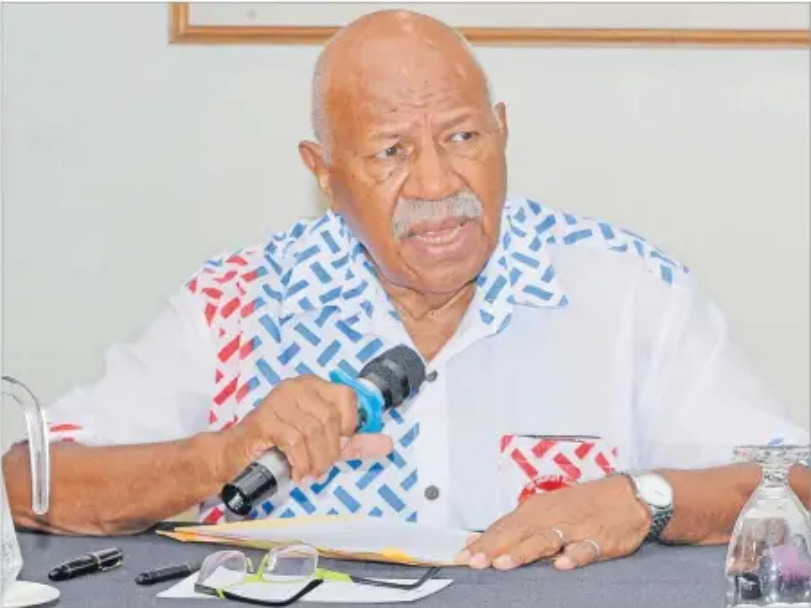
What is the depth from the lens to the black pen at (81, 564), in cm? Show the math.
Opposite edges: (48, 573), (123, 555)
Physical size across the line of sight ≈ 10.5 cm
Apparent size = √((123 − 48)² + (573 − 555)²) = 77 px
Focal length ≈ 1680 px
Depth = focal length × physical size ÷ apparent size = 1680 × 10.5 ÷ 77 = 229.1 cm
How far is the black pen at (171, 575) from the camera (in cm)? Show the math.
Opposite edges: (135, 581), (199, 566)
Physical size across the line of sight ≈ 8.8 cm
Apparent size = √((199 − 135)² + (581 − 566)²) = 66 px
Depth = focal length × physical size ÷ apparent size = 1680 × 8.8 ÷ 66 = 224.0 cm
